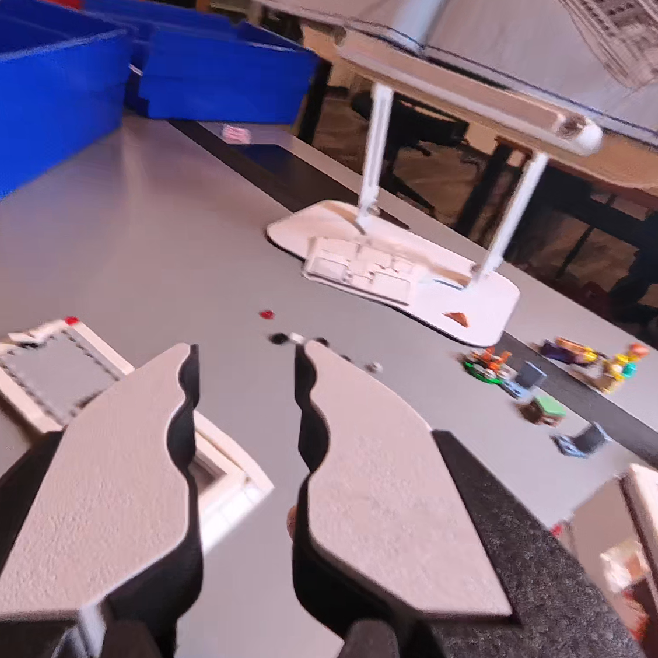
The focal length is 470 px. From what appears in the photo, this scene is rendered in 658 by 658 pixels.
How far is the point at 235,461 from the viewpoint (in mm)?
217

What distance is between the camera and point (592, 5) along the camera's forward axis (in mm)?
329

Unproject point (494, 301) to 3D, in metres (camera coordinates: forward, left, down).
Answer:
(0.478, -0.147, -0.019)

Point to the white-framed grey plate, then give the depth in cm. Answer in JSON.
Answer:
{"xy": [59, 373], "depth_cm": 22.7}

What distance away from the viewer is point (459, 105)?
1.197ft

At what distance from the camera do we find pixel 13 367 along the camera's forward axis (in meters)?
0.22

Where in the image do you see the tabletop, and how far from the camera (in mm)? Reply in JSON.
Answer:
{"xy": [113, 242], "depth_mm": 359}

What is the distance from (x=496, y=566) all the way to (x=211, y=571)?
149 millimetres

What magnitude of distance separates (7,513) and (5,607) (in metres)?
0.02

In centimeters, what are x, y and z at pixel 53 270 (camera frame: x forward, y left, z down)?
(30.5, 19.4, -3.9)

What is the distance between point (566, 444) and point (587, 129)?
0.628 ft

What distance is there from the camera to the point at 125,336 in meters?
0.28

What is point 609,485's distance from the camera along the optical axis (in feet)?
0.74

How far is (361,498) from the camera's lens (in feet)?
0.26

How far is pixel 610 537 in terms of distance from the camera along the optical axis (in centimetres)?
21.3

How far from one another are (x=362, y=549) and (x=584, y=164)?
335 millimetres
